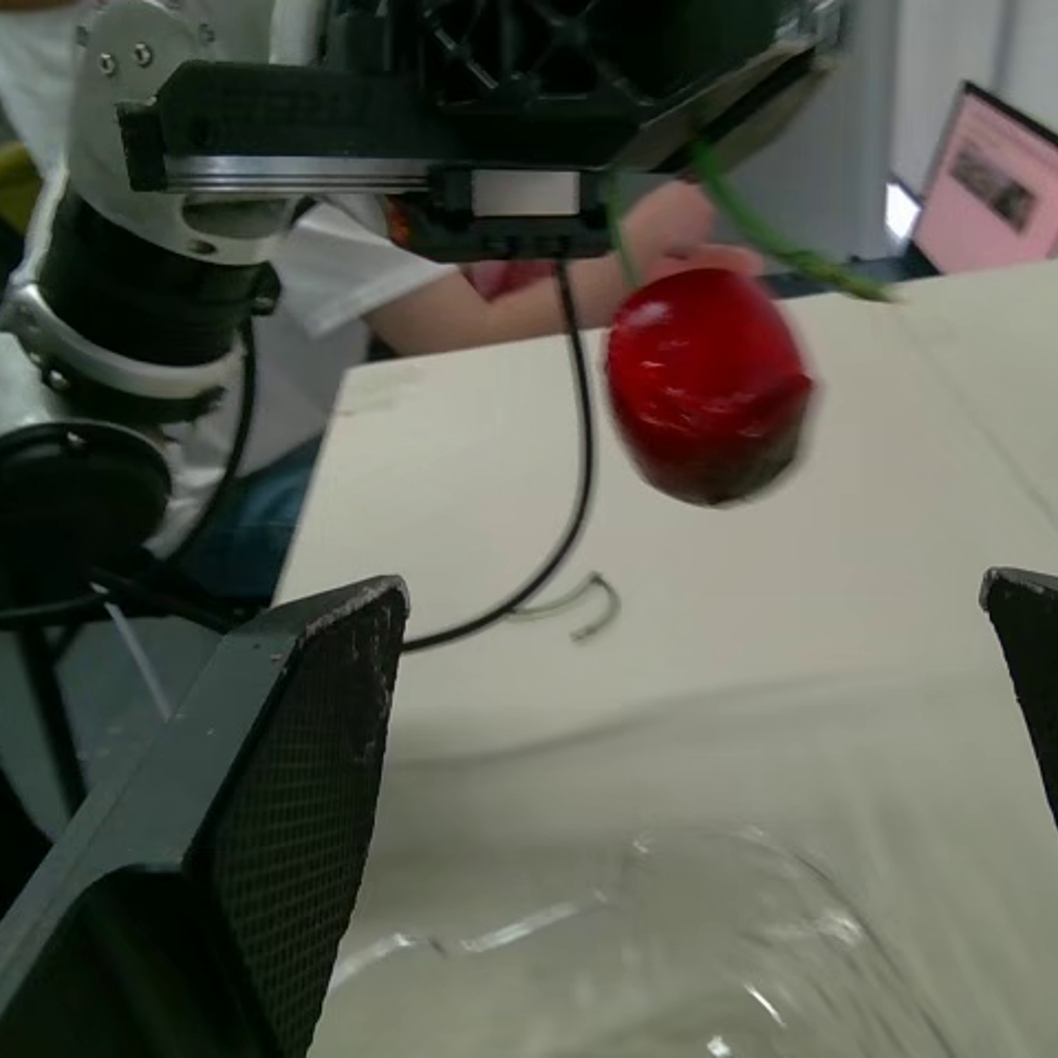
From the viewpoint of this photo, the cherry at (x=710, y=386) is 9.5 cm away.
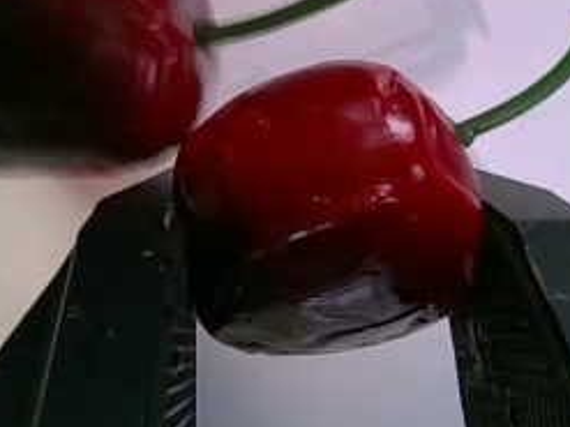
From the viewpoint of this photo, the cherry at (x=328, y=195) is 7.4 cm away.
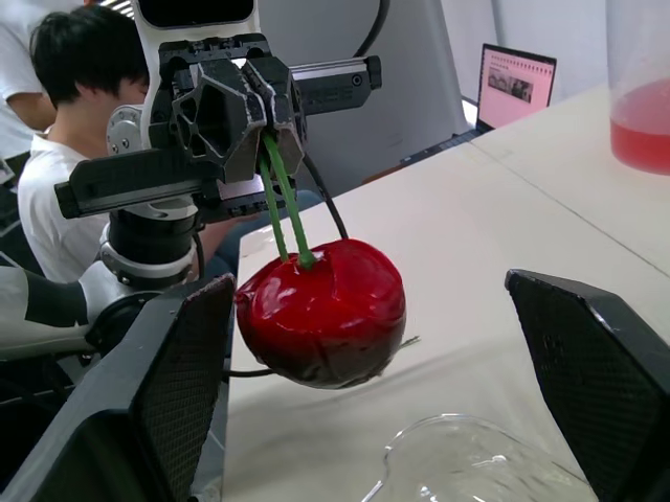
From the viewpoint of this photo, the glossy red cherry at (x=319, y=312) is 8.2 cm away.
